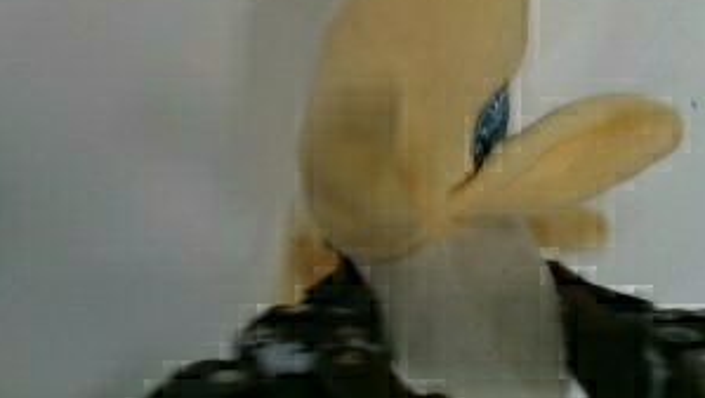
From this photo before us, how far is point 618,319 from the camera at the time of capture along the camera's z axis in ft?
0.483

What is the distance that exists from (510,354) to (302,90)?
8.2cm

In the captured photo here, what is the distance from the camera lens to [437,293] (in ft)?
0.516

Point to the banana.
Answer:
(430,147)

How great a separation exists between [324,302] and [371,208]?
39 millimetres

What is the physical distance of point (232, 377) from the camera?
10.9 centimetres

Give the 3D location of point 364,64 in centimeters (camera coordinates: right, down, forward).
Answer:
(0.3, -3.2, 17.2)

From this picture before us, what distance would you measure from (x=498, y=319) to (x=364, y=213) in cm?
3.9

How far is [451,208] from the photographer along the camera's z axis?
0.565 feet

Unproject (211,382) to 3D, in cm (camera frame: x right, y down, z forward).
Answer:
(-2.0, 2.6, 10.5)

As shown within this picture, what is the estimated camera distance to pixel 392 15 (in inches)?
6.75

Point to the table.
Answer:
(41, 67)

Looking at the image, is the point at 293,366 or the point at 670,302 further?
the point at 670,302

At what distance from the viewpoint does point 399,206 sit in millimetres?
171

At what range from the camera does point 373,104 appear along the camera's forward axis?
0.173m

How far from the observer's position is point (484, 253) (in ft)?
0.538

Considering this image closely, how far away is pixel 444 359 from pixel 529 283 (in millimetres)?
25
